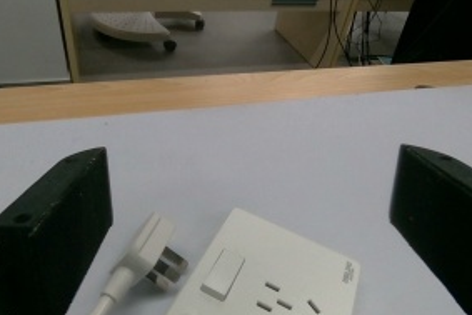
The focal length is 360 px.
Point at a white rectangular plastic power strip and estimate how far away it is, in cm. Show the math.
Pixel: (267, 294)
Edge pixels: (190, 276), (357, 276)
Span in pixels = 357 - 190 = 167 px
Real span ≈ 9.5 cm
Depth = focal length × real span / span in pixels = 360 × 9.5 / 167 = 20.5 cm
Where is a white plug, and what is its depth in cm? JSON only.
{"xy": [150, 260], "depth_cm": 19.1}
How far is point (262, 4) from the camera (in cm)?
142.8
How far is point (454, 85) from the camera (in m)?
0.510
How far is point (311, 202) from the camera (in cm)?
28.0
